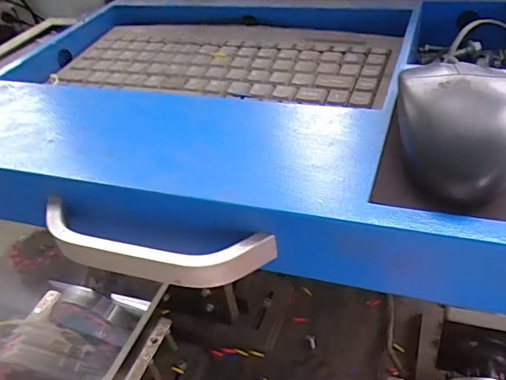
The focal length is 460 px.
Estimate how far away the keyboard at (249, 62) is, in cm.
39.6
